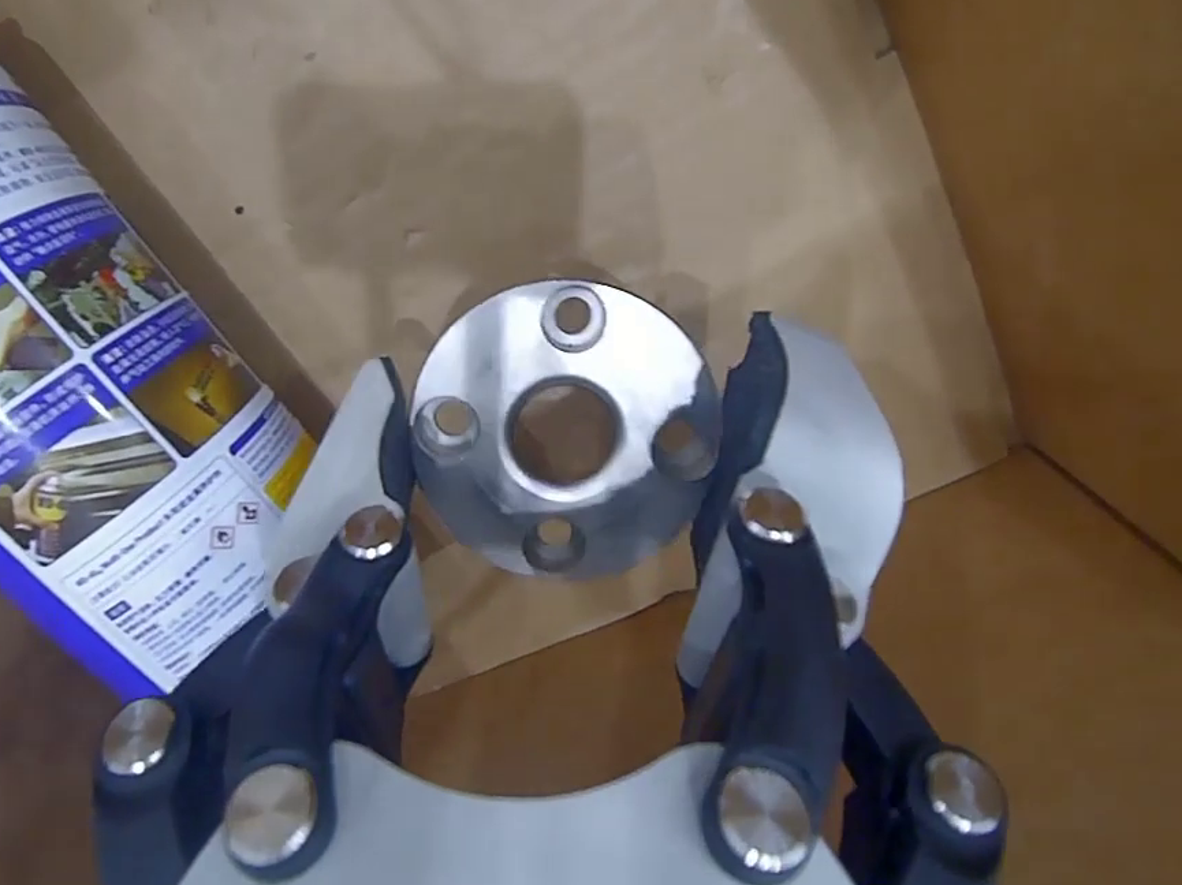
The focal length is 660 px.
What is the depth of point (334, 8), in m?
0.128
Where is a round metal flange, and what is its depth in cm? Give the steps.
Position in the image: (591, 510)
Edges: (557, 574), (574, 281)
Size in the image = √((574 − 557)² + (574 − 281)²) = 293 px
Real size ≈ 5.0 cm
Depth = focal length × real size / size in the image = 660 × 5.0 / 293 = 11.3 cm
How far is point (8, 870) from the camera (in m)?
0.109
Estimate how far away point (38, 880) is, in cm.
11.2
